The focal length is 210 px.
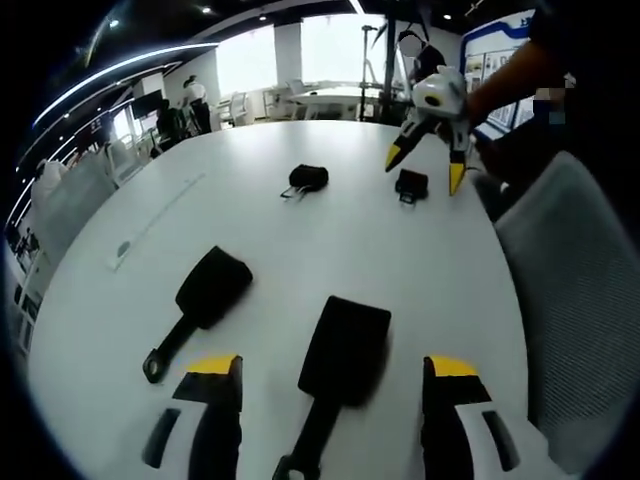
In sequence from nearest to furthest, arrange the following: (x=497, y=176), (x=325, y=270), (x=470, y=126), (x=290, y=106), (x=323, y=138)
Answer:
(x=325, y=270)
(x=470, y=126)
(x=323, y=138)
(x=497, y=176)
(x=290, y=106)

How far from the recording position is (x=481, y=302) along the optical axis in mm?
170

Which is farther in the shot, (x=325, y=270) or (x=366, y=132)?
(x=366, y=132)

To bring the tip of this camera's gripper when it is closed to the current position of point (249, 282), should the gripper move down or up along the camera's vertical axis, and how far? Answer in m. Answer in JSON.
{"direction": "up", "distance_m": 0.035}

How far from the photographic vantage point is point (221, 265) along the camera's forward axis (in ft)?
0.559

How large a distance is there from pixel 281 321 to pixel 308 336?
27mm

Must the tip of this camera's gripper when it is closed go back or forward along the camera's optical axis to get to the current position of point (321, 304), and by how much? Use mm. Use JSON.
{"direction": "forward", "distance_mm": 62}

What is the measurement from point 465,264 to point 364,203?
15.0 centimetres

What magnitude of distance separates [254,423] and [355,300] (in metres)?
0.131

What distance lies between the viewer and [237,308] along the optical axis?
17.4 cm

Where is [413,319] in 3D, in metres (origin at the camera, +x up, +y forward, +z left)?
(-0.053, 0.165, -0.070)

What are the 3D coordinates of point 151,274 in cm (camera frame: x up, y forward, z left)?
(-2.2, 19.9, 22.9)

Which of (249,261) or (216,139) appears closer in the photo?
(249,261)

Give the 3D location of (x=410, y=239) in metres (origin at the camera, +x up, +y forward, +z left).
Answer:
(0.020, 0.227, -0.090)

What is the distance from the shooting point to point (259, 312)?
6.77 inches

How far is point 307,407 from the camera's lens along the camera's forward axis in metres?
0.121

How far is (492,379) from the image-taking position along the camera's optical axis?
119 mm

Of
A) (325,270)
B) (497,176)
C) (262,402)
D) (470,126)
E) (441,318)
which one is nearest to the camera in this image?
(262,402)

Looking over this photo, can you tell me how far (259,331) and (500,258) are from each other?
28.4 cm

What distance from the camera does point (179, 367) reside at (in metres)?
0.132

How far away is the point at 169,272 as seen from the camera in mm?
201

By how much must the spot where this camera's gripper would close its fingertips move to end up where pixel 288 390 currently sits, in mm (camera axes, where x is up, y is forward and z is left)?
(-37, 14, 34)

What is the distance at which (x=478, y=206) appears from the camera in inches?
10.96

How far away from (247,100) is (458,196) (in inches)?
175.39

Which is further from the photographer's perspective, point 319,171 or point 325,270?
point 319,171

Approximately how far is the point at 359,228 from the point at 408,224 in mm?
62

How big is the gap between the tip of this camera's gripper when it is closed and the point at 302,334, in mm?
51
